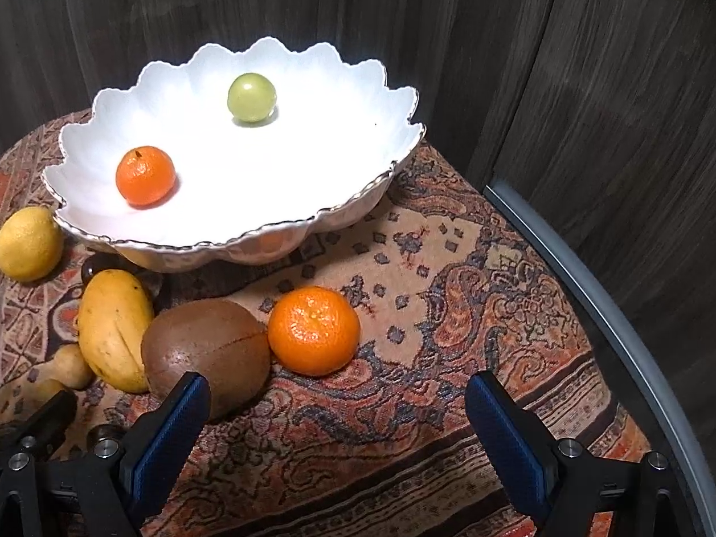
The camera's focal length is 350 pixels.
Trimming the image from the top edge downward, which of the green fruit located at (251, 96) or the tangerine located at (314, 327) stays visible longer?
Answer: the tangerine
Suppose a cable pulls the green fruit located at (251, 96) and the tangerine located at (314, 327) toward the lens at the same speed. Does the green fruit located at (251, 96) arrive first?
Answer: no
